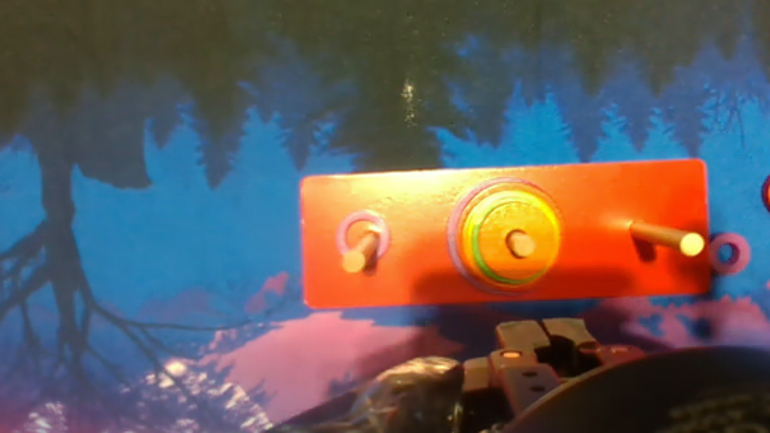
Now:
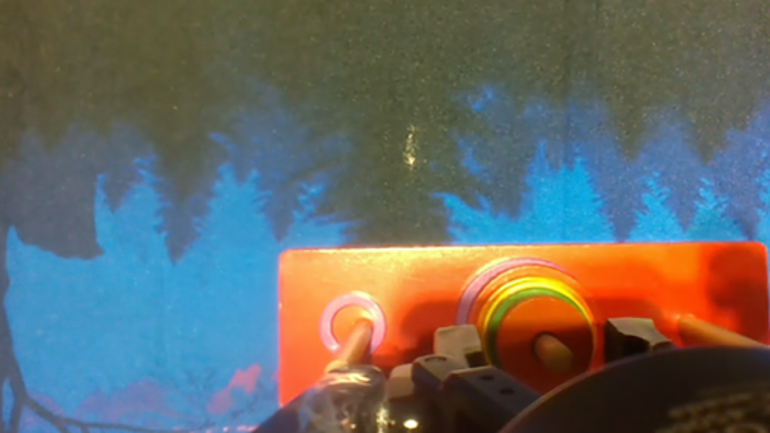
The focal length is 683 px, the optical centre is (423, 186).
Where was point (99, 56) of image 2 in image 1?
[141, 18]
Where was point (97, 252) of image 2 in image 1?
[148, 182]
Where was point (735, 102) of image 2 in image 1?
[682, 42]
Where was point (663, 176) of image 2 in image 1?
[620, 107]
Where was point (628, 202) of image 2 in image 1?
[591, 129]
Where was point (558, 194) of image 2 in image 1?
[532, 125]
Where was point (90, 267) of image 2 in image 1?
[143, 195]
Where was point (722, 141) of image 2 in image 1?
[670, 76]
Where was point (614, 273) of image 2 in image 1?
[579, 188]
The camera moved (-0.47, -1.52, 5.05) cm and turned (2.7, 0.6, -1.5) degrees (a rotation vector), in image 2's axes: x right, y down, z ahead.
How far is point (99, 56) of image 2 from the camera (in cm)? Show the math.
Same point in image 1: (141, 18)
Lens distortion: small
With the camera's turn undone = (141, 18) rotated by (-2.7, -0.6, 1.5) degrees = (140, 44)
Shift in x = 140 − 99 = 41 px
Pixels from centre = 140 − 423 = -283 px
Depth = (focal length × move right − pixels from centre × move ahead) / shift = (683 × (-0.47) − (-283) × 5.05) / 41 = (-321.01 − (-1429.15)) / 41 = 1108.14 / 41 = 27.0 cm
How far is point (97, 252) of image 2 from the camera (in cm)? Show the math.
Same point in image 1: (148, 182)
Lens distortion: small
With the camera's turn undone = (148, 182) rotated by (-2.7, -0.6, 1.5) degrees = (139, 207)
Shift in y = 207 − 252 = -45 px
Pixels from centre = 207 − 186 = 21 px
Depth = (focal length × move down − pixels from centre × move ahead) / shift = (683 × (-1.52) − 21 × 5.05) / (-45) = (-1038.16 − 106.05) / (-45) = -1144.21 / (-45) = 25.4 cm
